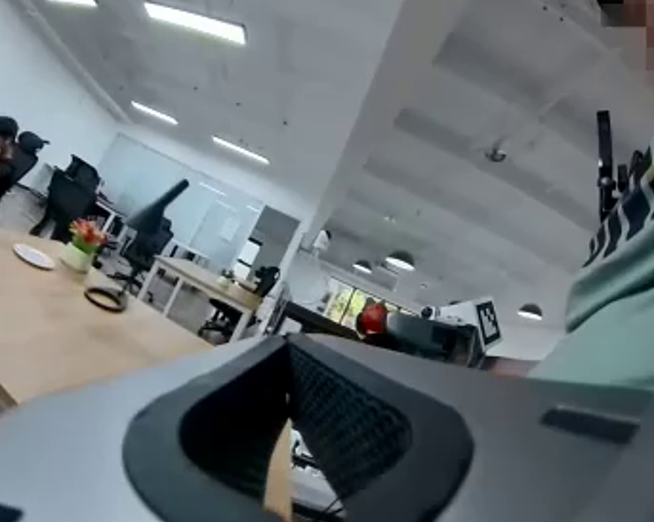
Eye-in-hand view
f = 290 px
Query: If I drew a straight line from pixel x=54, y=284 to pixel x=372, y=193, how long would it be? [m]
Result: 5.55 meters
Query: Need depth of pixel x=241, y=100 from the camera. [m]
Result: 4.51 meters
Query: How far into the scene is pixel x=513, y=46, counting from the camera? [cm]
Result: 194 centimeters
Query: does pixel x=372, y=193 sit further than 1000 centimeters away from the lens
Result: No
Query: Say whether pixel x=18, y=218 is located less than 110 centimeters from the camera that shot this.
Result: No
